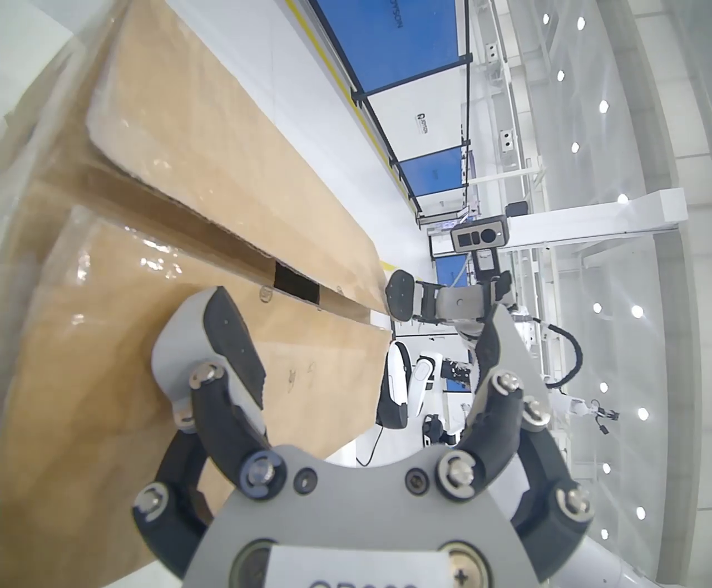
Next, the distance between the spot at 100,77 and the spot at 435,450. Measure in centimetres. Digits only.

14.8

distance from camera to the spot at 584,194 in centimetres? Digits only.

689.5

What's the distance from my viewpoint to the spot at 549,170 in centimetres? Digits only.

702.3

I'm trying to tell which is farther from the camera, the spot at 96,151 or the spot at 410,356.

spot at 410,356

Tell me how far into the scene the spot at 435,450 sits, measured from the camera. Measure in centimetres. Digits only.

6.6

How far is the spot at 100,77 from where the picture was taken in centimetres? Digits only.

7.5

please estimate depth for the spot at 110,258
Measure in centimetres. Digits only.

7.7

